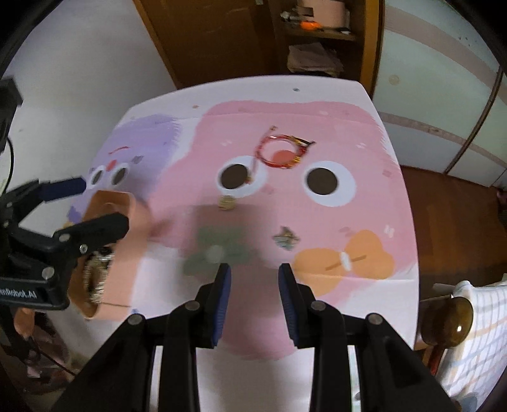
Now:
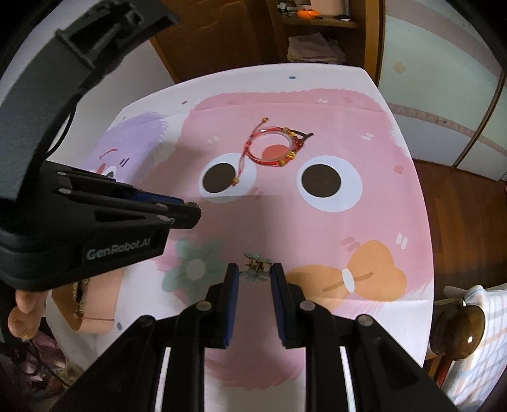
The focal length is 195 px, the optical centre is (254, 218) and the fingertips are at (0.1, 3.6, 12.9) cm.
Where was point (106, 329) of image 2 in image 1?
[120, 316]
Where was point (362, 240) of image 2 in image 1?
[356, 229]
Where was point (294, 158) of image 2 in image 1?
[299, 162]
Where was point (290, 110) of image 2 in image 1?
[295, 120]
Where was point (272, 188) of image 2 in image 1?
[281, 186]
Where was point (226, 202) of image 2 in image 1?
[242, 197]
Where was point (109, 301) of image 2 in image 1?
[124, 289]
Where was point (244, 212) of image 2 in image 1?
[258, 206]
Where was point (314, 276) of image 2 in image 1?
[318, 257]
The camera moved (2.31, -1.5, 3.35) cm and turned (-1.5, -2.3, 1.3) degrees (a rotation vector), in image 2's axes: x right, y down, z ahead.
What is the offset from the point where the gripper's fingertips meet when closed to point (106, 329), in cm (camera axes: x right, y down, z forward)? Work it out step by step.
Match in image 1: (120, 316)
Lens distortion: too large to triangulate
Estimated depth ≈ 16.2 cm
Right of the camera ≈ -18.7 cm
Down from the camera ≈ 14.0 cm
From the fingertips = (right, down, depth) - fingertips = (-18.7, 14.0, 16.2) - (0.1, 3.6, 12.9) = (-18.8, 10.4, 3.3) cm
Between the fingers? no
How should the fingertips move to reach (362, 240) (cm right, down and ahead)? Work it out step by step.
Match in image 1: (356, 229)
Lens distortion: too large to triangulate
Estimated depth ≈ 15.4 cm
Right of the camera ≈ 9.7 cm
Down from the camera ≈ 2.0 cm
From the fingertips = (right, down, depth) - fingertips = (9.7, 2.0, 15.4) - (0.1, 3.6, 12.9) = (9.6, -1.6, 2.5) cm
Between the fingers? no
